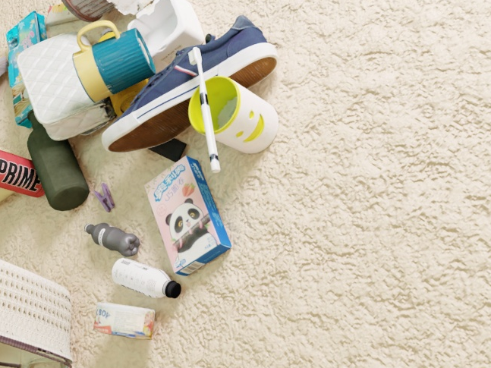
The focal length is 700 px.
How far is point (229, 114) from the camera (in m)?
0.92
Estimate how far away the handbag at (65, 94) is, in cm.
121.6
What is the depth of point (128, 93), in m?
1.12
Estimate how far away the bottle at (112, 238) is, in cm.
109.1
